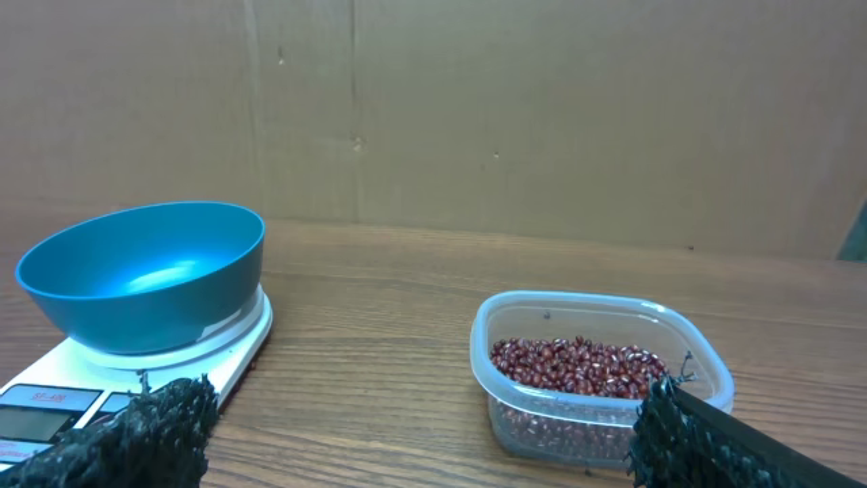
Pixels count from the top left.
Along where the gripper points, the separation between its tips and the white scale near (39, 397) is 0.158 meters.
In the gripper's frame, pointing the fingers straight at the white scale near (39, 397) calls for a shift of 0.273 meters to the left and 0.154 meters down.
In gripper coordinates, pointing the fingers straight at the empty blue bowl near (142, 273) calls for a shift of 0.267 meters to the left and 0.122 meters down.
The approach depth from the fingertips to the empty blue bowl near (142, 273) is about 0.281 meters.
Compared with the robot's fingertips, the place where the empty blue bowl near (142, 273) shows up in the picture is higher.
